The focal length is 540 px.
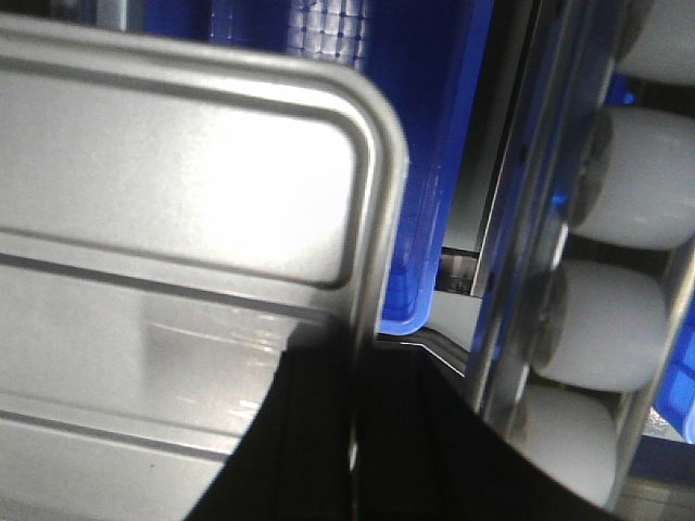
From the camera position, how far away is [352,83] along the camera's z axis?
95 millimetres

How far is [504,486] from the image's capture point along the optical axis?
67mm

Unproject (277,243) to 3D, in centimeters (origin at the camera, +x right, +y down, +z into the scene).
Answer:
(-1.4, 0.0, 10.9)

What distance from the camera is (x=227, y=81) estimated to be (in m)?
0.10

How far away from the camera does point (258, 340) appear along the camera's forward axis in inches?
4.59

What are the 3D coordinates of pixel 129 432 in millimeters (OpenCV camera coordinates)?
(-51, 45, 128)

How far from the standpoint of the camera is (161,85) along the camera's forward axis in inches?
3.98

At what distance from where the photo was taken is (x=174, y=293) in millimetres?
116

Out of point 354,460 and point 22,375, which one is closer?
point 354,460

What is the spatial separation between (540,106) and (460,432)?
0.07m

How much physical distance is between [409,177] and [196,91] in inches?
18.98

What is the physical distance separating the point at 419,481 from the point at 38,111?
0.319 feet

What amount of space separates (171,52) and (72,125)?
0.03 metres

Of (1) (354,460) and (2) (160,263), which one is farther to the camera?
(2) (160,263)

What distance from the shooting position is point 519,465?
7.2cm

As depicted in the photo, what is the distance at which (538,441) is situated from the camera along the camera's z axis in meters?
0.14

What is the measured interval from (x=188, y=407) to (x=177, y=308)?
0.082 ft

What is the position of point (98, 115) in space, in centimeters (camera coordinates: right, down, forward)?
(-4.8, -2.5, 10.6)

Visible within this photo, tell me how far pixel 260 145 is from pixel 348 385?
4.8 cm

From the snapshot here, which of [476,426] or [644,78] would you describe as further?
[644,78]

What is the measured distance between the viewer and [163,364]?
121 mm
